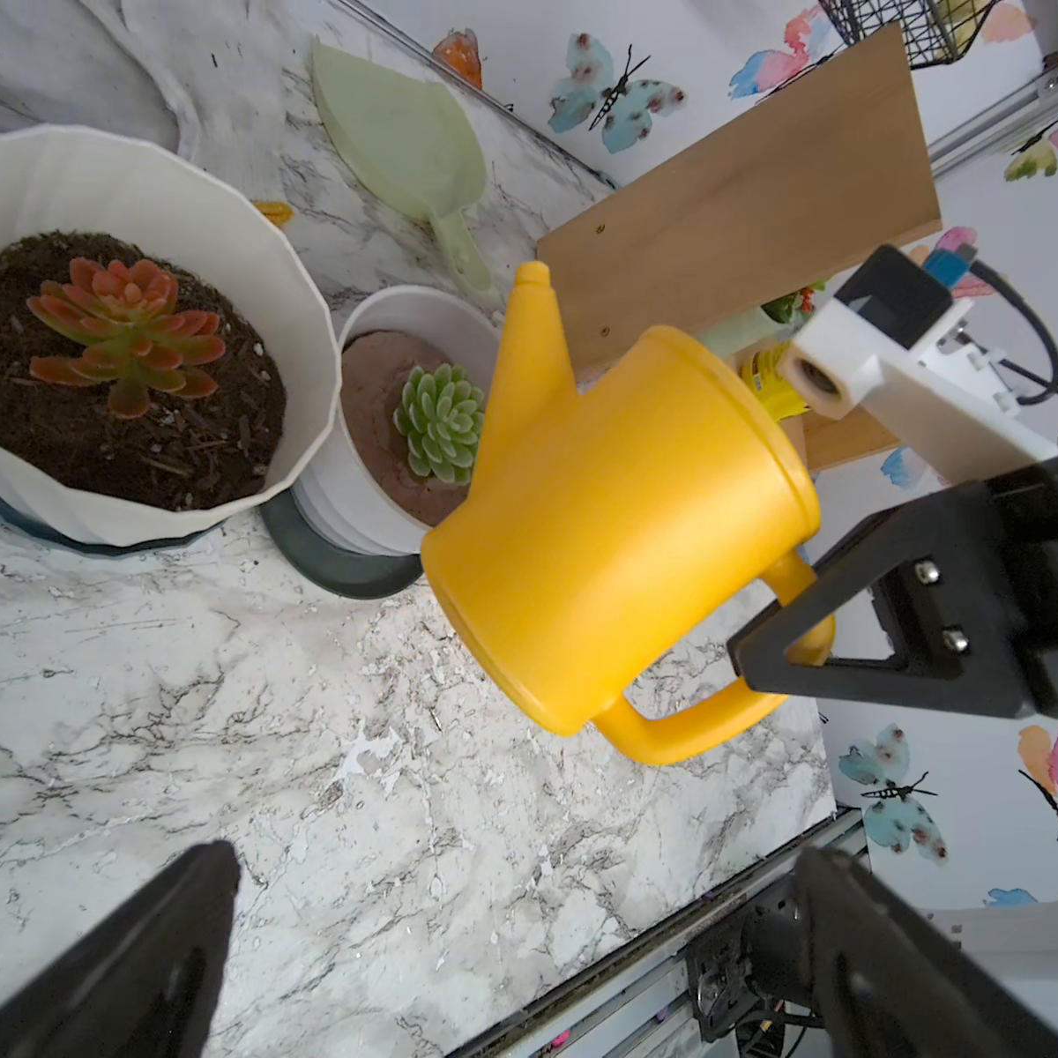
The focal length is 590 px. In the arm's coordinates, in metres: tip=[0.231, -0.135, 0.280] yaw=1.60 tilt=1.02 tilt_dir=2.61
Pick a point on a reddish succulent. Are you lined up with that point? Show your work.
Reddish succulent: at (122, 330)
Going straight down, the gripper lands at: (151, 802)
Offset right in the image ≈ -0.059 m
Offset up in the image ≈ 0.160 m
Image right, in the arm's axes = (cos(yaw), sin(yaw)) = (cos(1.60), sin(1.60)) = (-0.029, 1.000)
Image up, in the arm's axes = (-sin(yaw), cos(yaw)) = (-1.000, -0.029)
Move = offset right · image right + offset up · image up = -0.059 · (-0.029, 1.000) + 0.160 · (-1.000, -0.029) = (-0.158, -0.064) m
Goal = tip + move = (0.231, -0.135) + (-0.158, -0.064) = (0.073, -0.199) m
Length of the move = √((-0.158)² + (-0.064)²) = 0.170 m
Lined up (within 0.02 m)? 0.170 ≥ 0.02, so no
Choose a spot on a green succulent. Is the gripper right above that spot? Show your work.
Green succulent: at (436, 421)
Going straight down, the gripper lands at: (151, 802)
Offset right in the image ≈ 0.079 m
Offset up in the image ≈ 0.175 m
Image right, in the arm's axes = (cos(yaw), sin(yaw)) = (cos(1.60), sin(1.60)) = (-0.029, 1.000)
Image up, in the arm's axes = (-sin(yaw), cos(yaw)) = (-1.000, -0.029)
Move = offset right · image right + offset up · image up = 0.079 · (-0.029, 1.000) + 0.175 · (-1.000, -0.029) = (-0.177, 0.074) m
Goal = tip + move = (0.231, -0.135) + (-0.177, 0.074) = (0.054, -0.061) m
Length of the move = √((-0.177)² + 0.074²) = 0.192 m
Lined up (within 0.02 m)? 0.192 ≥ 0.02, so no
